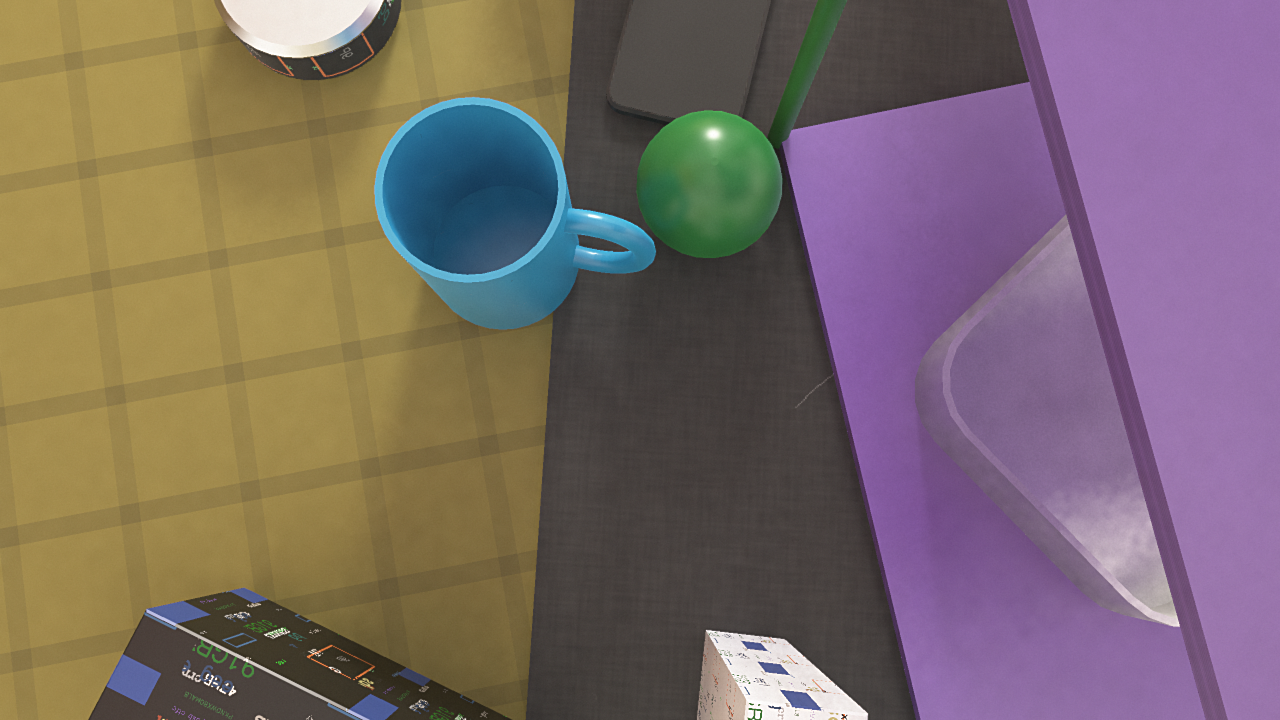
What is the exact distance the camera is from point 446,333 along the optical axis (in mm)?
499

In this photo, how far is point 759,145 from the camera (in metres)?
0.450

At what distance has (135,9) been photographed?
1.707 ft

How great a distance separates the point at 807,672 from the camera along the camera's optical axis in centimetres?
37.9

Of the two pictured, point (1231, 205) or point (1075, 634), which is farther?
point (1075, 634)

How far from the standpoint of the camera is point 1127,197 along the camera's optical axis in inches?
8.67

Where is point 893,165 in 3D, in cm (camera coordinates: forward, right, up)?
(50.1, 12.3, 9.4)

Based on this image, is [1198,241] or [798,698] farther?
[798,698]

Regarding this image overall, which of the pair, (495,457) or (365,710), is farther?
(495,457)

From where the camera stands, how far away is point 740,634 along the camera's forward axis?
18.74 inches

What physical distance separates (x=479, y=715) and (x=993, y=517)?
250mm

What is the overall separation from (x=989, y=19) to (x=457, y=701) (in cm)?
41.8

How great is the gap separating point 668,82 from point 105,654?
0.378m

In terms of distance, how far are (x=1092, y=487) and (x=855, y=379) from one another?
0.119 m

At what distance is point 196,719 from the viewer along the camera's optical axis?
1.234 ft

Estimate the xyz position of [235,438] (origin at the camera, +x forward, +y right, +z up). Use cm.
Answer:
(49.1, -19.3, -3.7)

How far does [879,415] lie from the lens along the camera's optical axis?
48.4 centimetres

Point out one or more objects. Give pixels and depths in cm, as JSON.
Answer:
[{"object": "mug", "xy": [492, 212], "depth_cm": 50.1}]
